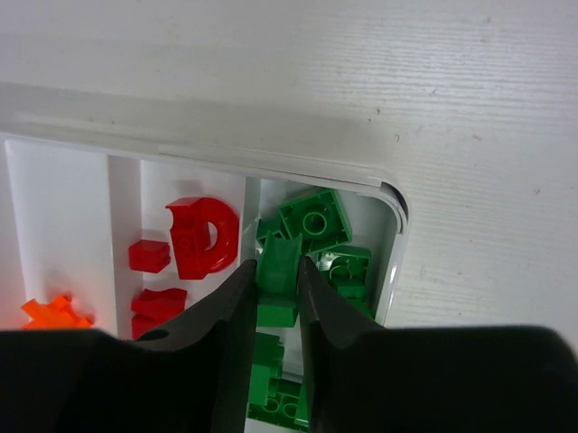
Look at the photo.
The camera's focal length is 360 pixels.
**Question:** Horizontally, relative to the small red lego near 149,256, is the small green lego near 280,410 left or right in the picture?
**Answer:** Right

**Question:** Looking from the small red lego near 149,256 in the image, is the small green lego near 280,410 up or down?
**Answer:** Down

